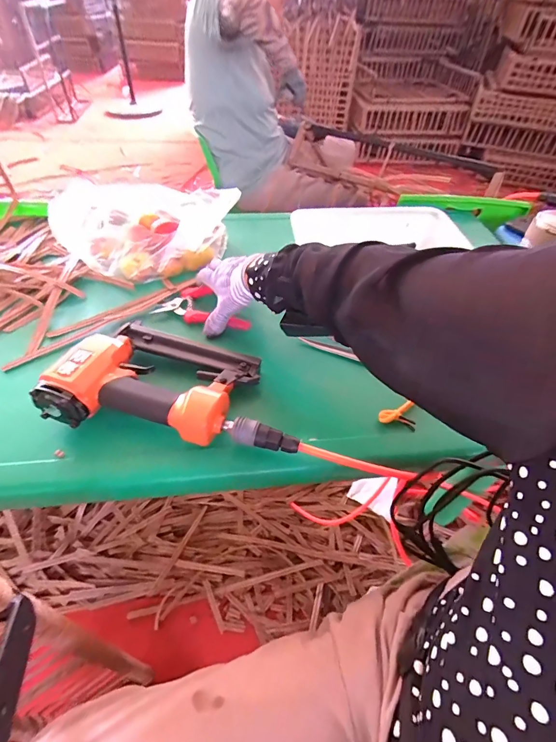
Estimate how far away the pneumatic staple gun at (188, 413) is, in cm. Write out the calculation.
Edge pixels: (30, 397), (295, 438)
True size ≈ 31.7 cm
Size in pixels = sqrt((295 - 30)^2 + (438 - 397)^2) = 268 px
Focal length ≈ 370 px
Distance = focal length * true size / size in pixels = 370 * 31.7 / 268 = 43.8 cm
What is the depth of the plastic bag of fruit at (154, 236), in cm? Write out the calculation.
Edge pixels: (48, 225), (227, 236)
True size ≈ 30.3 cm
Size in pixels = sqrt((227 - 48)^2 + (236 - 225)^2) = 179 px
Distance = focal length * true size / size in pixels = 370 * 30.3 / 179 = 62.6 cm
